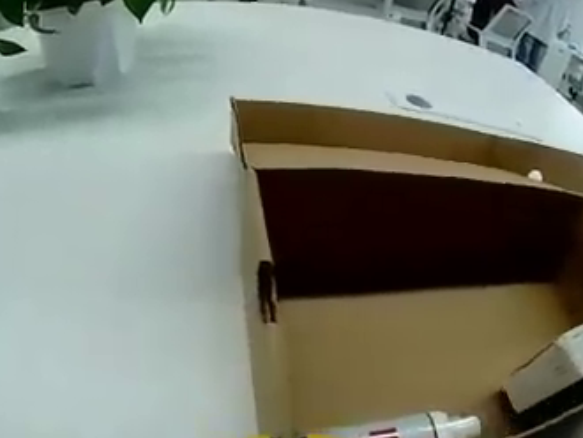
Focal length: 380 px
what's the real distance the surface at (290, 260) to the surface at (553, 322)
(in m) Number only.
0.238
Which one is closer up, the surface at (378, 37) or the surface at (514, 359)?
surface at (514, 359)
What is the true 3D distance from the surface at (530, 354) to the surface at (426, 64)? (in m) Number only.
0.632
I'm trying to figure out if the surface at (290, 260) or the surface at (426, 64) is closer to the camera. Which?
surface at (290, 260)
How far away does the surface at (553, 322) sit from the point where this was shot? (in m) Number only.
0.258
